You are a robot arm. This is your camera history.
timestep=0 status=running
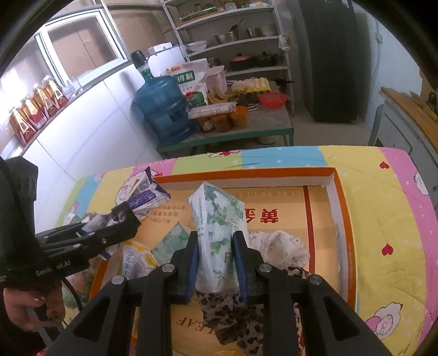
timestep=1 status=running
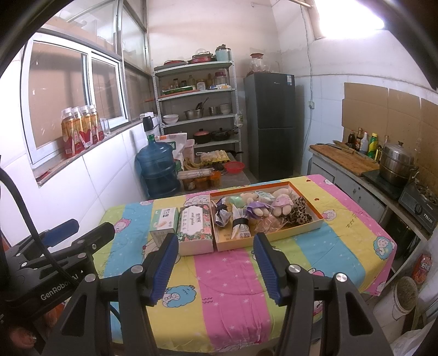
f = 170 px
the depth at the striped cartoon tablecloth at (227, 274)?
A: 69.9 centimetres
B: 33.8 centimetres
B
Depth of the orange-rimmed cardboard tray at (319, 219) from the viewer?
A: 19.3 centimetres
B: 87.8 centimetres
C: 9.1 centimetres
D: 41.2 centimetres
D
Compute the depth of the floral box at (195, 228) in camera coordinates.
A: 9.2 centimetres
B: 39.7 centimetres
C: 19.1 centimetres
B
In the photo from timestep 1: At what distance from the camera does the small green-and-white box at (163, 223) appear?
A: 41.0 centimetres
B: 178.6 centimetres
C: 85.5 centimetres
A
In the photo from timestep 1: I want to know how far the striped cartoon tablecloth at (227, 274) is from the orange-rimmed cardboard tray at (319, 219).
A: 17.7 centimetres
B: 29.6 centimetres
B
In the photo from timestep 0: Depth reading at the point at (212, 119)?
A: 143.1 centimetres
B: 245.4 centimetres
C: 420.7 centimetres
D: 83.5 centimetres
D
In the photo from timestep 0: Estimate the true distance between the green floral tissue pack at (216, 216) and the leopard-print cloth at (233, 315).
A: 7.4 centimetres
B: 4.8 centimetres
A
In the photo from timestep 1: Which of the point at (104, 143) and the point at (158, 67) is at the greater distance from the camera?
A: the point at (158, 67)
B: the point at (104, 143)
A
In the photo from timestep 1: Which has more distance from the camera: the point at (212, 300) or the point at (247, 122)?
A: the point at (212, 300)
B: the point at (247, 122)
B
